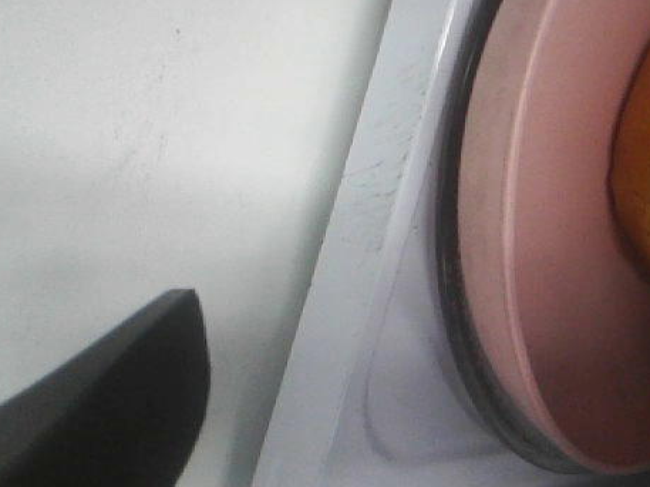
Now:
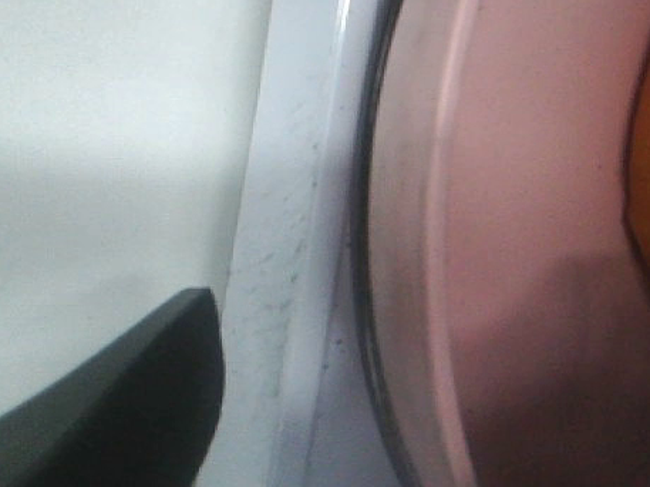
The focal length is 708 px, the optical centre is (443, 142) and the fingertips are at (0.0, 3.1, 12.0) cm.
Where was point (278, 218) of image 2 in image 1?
[388, 138]
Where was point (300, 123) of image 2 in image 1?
[412, 78]
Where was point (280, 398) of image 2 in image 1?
[382, 251]
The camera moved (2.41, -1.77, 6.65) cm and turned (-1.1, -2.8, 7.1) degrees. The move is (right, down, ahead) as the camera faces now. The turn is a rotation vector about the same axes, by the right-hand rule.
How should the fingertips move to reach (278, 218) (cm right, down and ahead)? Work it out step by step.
Same point in image 1: (388, 138)
Lens distortion: small
Corrected for the turn = (388, 138) rotated by (1.1, 2.8, -7.1) degrees = (422, 129)
Disparity in x = 422 - 278 = 144 px
Pixels from centre = 422 - 443 = -21 px
Depth = (focal length · move right - pixels from centre · move ahead) / disparity = (708 · 2.41 - (-21) · 6.65) / 144 = (1706.28 - (-139.65)) / 144 = 1845.93 / 144 = 12.8 cm
Right of the camera = (x - centre x) · depth / focal length = (278 - 443) · 12.8 / 708 = -3.0 cm
Down from the camera = (y - centre y) · depth / focal length = (218 - 142) · 12.8 / 708 = 1.4 cm
From the fingertips = (right, down, depth) - fingertips = (-3.0, 1.4, 12.8) - (0.0, 3.1, 12.0) = (-3.0, -1.7, 0.8) cm
Would closing now pinch that exact spot? maybe
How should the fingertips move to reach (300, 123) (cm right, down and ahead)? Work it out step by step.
Same point in image 1: (412, 78)
Lens distortion: small
Corrected for the turn = (412, 78) rotated by (1.1, 2.8, -7.1) degrees = (438, 67)
Disparity in x = 438 - 300 = 138 px
Pixels from centre = 438 - 443 = -5 px
Depth = (focal length · move right - pixels from centre · move ahead) / disparity = (708 · 2.41 - (-5) · 6.65) / 138 = (1706.28 - (-33.25)) / 138 = 1739.53 / 138 = 12.6 cm
Right of the camera = (x - centre x) · depth / focal length = (300 - 443) · 12.6 / 708 = -2.5 cm
Down from the camera = (y - centre y) · depth / focal length = (123 - 142) · 12.6 / 708 = -0.3 cm
From the fingertips = (right, down, depth) - fingertips = (-2.5, -0.3, 12.6) - (0.0, 3.1, 12.0) = (-2.5, -3.4, 0.6) cm
Would closing now pinch that exact spot? no
